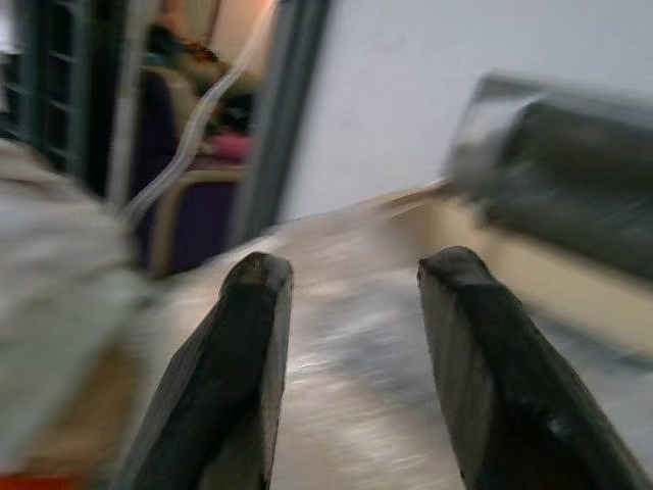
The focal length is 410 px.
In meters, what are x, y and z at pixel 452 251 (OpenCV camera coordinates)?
(0.030, 0.004, 0.099)

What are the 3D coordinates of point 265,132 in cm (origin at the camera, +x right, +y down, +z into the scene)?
(-11.7, -20.6, 81.6)

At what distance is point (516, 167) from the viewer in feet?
1.50

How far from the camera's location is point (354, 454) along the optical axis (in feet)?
0.57

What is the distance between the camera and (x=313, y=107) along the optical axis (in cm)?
78.8

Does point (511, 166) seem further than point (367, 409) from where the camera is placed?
Yes

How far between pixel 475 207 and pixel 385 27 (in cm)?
36.7

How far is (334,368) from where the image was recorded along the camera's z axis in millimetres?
197

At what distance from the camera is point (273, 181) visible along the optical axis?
86.3 centimetres

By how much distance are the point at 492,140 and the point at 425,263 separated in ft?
1.39

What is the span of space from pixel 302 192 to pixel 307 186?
1.7cm

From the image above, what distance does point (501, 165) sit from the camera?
18.34 inches

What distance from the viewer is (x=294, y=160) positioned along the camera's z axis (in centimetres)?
83.5

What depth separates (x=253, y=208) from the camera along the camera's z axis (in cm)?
86.7

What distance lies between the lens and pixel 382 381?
189mm

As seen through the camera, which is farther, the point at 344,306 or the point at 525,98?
the point at 525,98

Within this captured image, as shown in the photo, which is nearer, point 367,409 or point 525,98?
point 367,409

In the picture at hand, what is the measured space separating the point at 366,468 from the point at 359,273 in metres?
0.11

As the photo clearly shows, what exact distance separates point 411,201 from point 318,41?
0.42 metres

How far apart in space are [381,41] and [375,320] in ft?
1.95

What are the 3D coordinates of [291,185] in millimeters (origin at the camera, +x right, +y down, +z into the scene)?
(-70, -106, 849)
